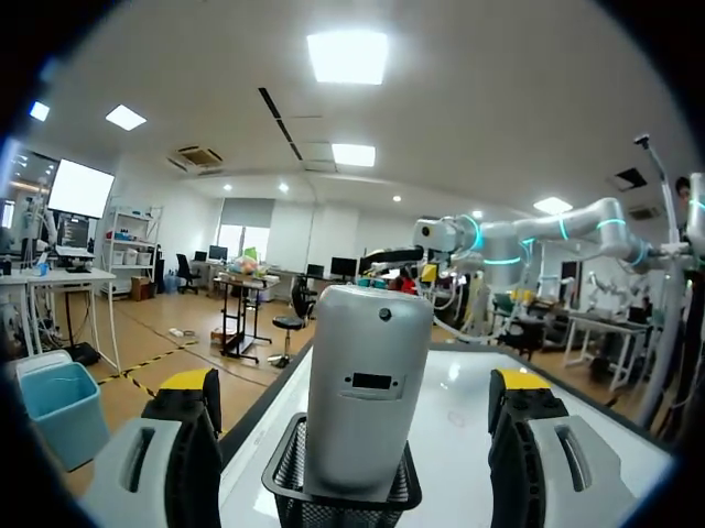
The point at [343, 256] and the probe @ [366, 386] differ in depth, and the closer of them is the probe @ [366, 386].
Taking depth into account, the point at [181, 177] and the probe @ [366, 386] are eighteen feet apart.
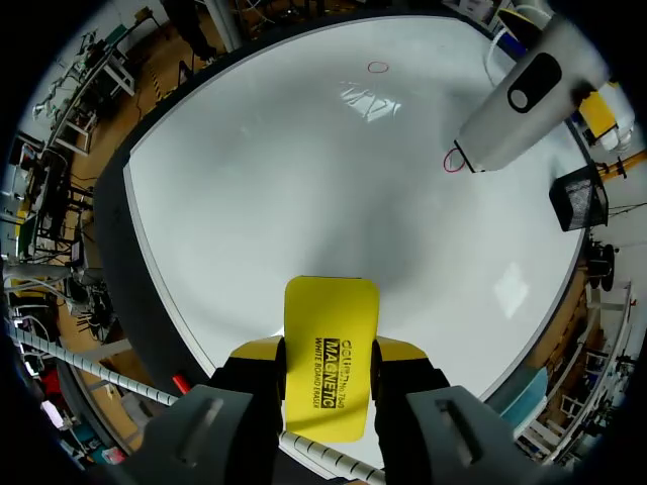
The point at [377, 172] and the eraser @ [332, 353] differ in depth, and the closer of them is the eraser @ [332, 353].
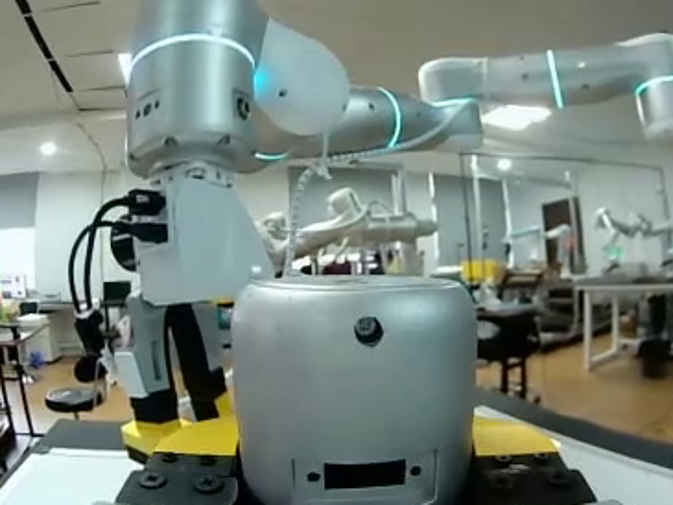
The probe @ [354, 424] and the point at [629, 321] differ in depth, and the closer of them is the probe @ [354, 424].
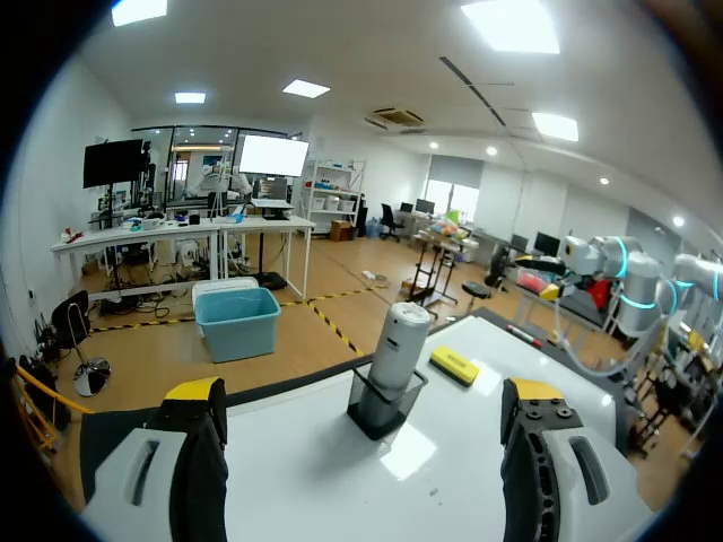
The probe @ [398, 342] and the point at [389, 200] differ in depth, and the closer of them is the probe @ [398, 342].
